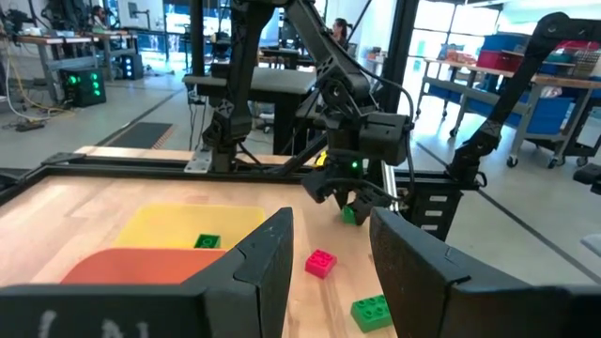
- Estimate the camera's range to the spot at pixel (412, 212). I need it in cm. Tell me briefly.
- The spot at pixel (412, 212) lies at roughly 79.0 centimeters from the camera.
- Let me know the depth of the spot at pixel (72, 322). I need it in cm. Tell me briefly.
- The distance from the camera to the spot at pixel (72, 322) is 3.7 centimeters.
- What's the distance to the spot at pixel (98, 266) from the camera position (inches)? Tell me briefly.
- The z-distance from the camera to the spot at pixel (98, 266) is 13.1 inches.
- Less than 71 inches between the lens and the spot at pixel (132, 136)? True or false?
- false
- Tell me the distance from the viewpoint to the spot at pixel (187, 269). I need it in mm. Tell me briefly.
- Measured from the camera, the spot at pixel (187, 269) is 359 millimeters away.
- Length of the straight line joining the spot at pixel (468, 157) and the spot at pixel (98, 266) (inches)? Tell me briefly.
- distance from the spot at pixel (468, 157) to the spot at pixel (98, 266) is roughly 30.4 inches
